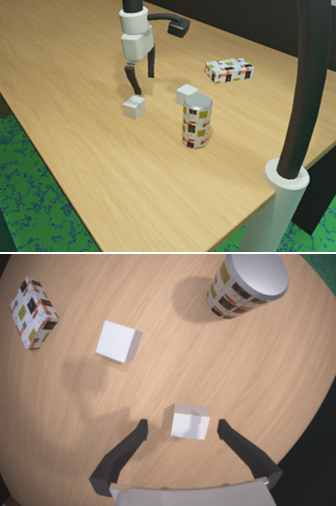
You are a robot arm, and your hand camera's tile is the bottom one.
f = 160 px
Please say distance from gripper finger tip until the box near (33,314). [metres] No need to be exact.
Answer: roughly 0.32m
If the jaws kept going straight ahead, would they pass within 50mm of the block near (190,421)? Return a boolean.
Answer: True
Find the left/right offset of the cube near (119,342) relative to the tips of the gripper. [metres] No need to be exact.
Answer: Something like 0.08m left.
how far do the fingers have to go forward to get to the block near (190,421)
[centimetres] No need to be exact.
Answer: Around 5cm forward.
